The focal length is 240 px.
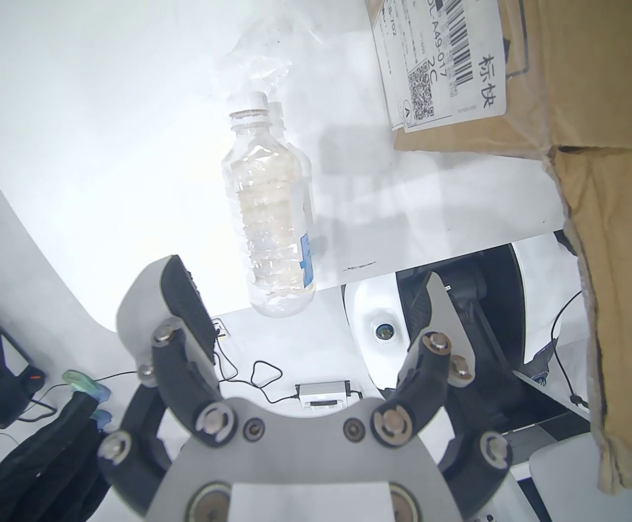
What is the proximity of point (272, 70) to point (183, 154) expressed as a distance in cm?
10.8

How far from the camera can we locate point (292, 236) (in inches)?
7.94

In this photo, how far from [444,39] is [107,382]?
1.902m

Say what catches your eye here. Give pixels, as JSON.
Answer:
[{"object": "clear plastic bottle", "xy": [269, 208]}]

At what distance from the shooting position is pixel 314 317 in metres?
1.055

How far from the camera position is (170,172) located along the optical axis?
8.77 inches

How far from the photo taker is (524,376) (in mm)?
602

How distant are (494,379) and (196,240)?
80.6cm

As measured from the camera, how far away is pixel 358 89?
0.191 meters

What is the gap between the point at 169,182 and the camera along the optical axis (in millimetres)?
227

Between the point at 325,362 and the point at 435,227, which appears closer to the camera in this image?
the point at 435,227

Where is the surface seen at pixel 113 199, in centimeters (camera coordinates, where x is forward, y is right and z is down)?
(23.4, -19.9, -6.5)

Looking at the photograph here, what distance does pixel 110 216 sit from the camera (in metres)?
0.243

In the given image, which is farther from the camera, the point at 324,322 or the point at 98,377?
the point at 98,377

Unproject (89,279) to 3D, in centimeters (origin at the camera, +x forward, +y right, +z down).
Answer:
(27.6, -26.7, 1.9)

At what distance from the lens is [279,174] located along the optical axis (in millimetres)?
189

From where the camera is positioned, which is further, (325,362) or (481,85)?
(325,362)

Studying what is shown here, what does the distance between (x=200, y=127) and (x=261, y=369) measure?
1214 mm
